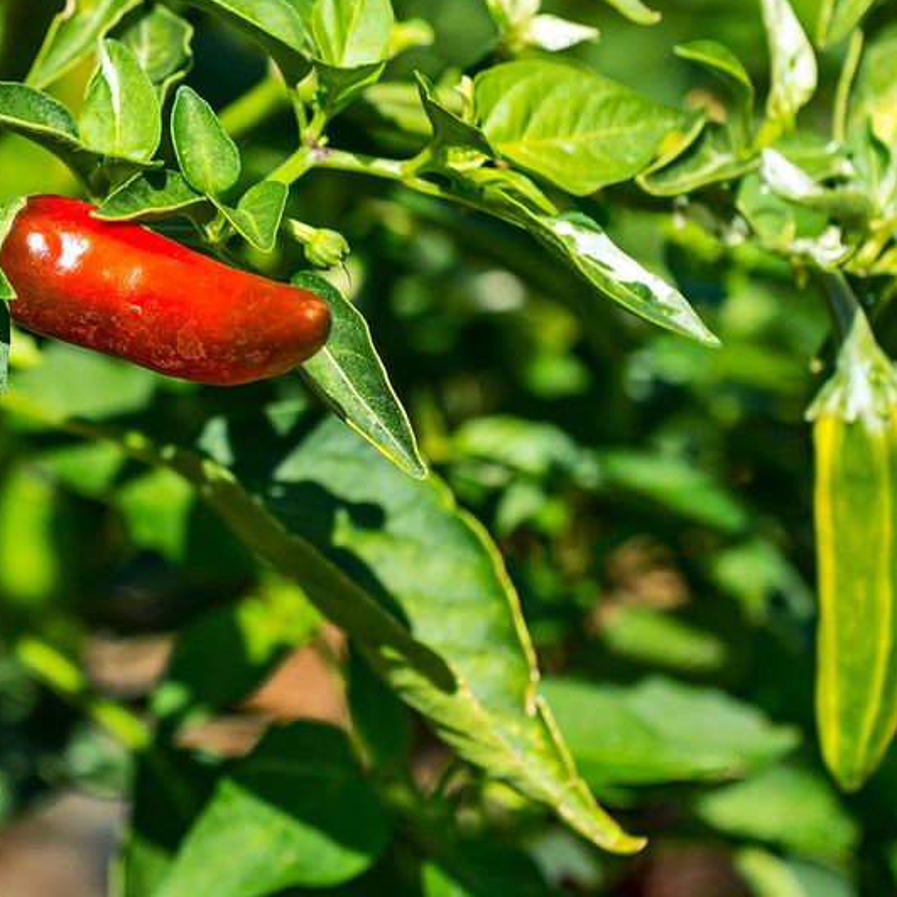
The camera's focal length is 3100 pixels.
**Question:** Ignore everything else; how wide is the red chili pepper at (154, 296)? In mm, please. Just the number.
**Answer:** 18

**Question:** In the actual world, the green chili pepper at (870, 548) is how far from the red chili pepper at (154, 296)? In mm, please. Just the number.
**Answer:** 156

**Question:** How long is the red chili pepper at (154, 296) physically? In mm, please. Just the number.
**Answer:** 48

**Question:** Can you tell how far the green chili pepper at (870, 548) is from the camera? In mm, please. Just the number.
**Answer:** 540

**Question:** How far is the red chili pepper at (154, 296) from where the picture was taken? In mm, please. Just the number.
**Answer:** 447

